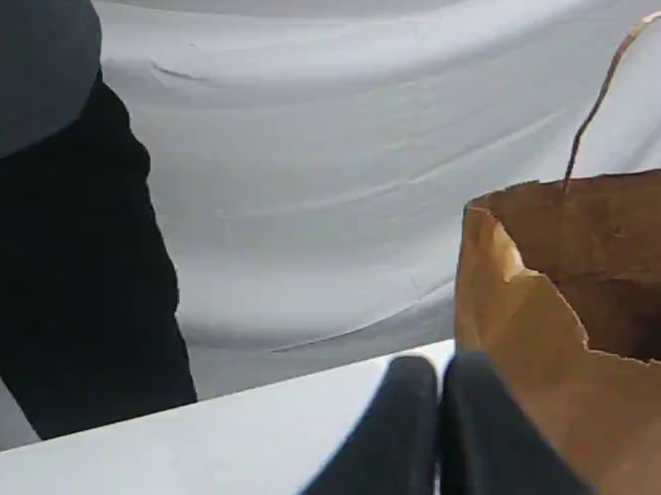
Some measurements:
> What is the Euclidean distance between the surface at <409, 116> and the surface at <579, 57>? Measure in inches.
approx. 12.0 inches
> Tell me the distance between the surface at <130, 69> and the surface at <339, 34>. Measure in inches.
approx. 10.8 inches
> How far does the surface at <225, 82> sit from the surface at <329, 491>? Measure in inches.
approx. 44.2 inches
> In this picture, how far from the camera is the surface at <409, 116>? Measure in inches.
approx. 51.8 inches
> Are the camera and the surface at <329, 491> separated by more than 1.7 inches?
yep
> Looking at this photo, would you say the surface at <339, 34> is nearer to the camera than the surface at <579, 57>?
yep
> Verify: the surface at <130, 69> has smaller depth from the camera than the surface at <252, 240>.
yep
> Determine whether the surface at <225, 82> is located at a distance greater than 20 inches from the camera.
yep
